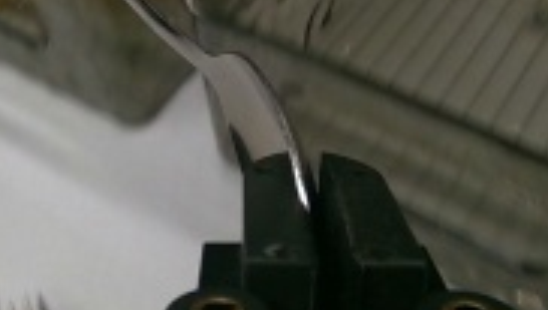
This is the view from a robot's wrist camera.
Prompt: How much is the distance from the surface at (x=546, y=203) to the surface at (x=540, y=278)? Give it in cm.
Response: It comes to 3.3 cm.

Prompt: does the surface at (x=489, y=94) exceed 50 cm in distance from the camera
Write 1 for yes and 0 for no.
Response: 0

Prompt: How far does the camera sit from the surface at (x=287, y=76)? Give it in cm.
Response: It's 17.6 cm away.

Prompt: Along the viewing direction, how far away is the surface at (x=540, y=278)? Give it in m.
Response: About 0.176 m from the camera.

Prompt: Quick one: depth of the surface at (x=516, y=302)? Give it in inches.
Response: 7.6 in, roughly.

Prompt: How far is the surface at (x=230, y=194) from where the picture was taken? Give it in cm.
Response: 23.7 cm from the camera.

